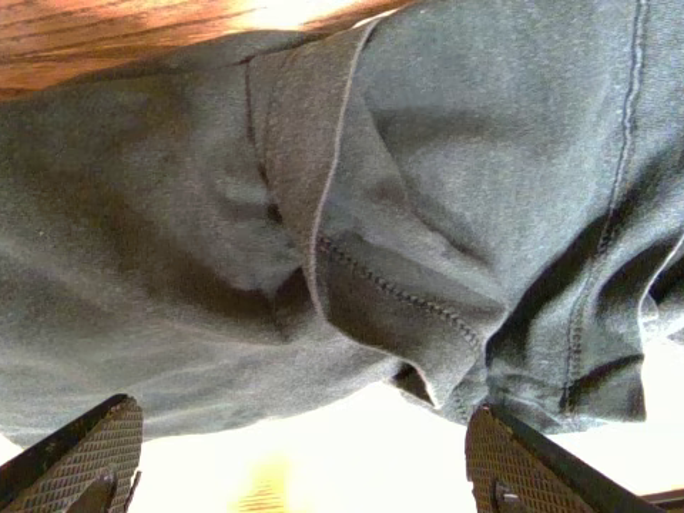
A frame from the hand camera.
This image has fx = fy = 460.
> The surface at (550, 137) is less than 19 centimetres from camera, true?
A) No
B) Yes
B)
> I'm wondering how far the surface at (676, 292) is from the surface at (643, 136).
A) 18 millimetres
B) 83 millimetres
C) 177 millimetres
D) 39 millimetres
B)
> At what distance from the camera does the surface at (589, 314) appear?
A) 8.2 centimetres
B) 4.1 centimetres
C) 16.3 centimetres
C)
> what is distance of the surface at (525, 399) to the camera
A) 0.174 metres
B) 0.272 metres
A)
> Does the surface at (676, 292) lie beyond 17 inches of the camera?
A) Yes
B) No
B)
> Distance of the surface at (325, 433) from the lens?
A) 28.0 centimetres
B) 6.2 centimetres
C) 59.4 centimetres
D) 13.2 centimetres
A)
